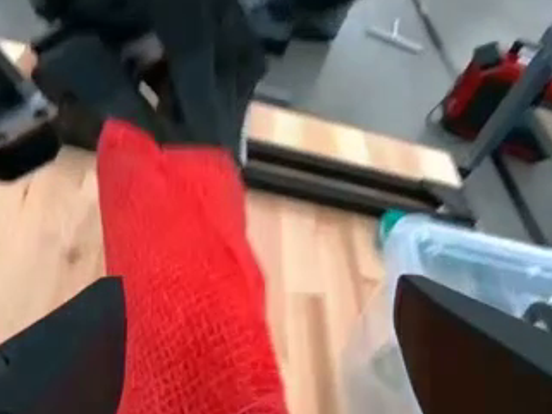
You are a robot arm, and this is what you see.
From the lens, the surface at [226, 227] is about 13.7 centimetres away.
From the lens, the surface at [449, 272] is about 42.7 centimetres away.
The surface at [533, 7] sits 451.9 centimetres from the camera.
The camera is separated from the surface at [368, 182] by 72.2 centimetres.
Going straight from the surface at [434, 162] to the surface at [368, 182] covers 16.0 centimetres.
